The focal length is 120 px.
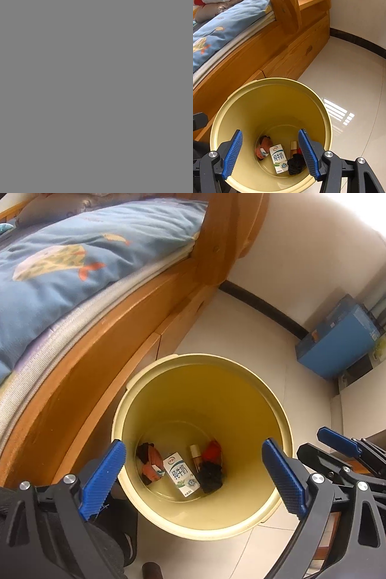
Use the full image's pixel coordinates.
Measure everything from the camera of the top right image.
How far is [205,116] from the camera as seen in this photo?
0.11 meters

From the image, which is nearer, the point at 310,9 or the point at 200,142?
the point at 200,142

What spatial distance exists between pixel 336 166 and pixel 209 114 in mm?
357

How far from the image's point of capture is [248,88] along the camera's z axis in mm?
311

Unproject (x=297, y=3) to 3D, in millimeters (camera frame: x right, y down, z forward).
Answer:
(42, -302, 299)

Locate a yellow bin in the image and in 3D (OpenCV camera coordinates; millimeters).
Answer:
(250,105), at (-117, 27, 345)

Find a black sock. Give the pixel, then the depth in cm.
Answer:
(296,163), 36.7 cm

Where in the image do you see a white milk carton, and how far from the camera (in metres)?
(278, 158), 0.399 metres

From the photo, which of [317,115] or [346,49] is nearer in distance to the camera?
[317,115]

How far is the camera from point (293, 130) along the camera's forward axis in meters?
0.47

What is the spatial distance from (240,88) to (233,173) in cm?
22.3

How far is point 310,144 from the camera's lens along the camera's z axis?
0.09 m

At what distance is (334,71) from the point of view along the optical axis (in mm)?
658

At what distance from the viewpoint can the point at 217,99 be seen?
30.4cm

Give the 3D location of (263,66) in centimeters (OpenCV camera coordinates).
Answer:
(-8.8, -10.6, 40.1)

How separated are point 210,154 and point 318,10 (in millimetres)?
751

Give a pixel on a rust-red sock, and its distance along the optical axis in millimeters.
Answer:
(265, 143), 438 millimeters

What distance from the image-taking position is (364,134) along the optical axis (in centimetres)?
43.9

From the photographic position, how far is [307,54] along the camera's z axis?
62.3 cm

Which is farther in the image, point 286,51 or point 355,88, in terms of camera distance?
point 355,88

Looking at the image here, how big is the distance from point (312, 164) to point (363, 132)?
0.50 meters
